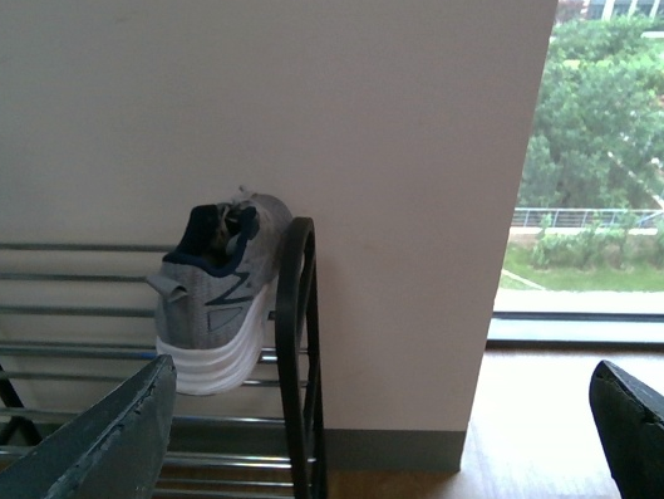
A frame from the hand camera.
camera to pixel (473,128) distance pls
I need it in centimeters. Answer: It's 51.8 centimeters away.
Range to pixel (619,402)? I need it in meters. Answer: About 0.088 meters.
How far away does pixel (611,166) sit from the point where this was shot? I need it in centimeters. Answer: Somewhere near 95.3 centimeters.
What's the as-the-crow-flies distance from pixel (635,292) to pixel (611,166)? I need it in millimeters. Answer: That's roughly 350 millimeters.
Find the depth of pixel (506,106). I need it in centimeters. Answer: 50.4 centimeters.
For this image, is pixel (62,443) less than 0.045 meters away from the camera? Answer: No.
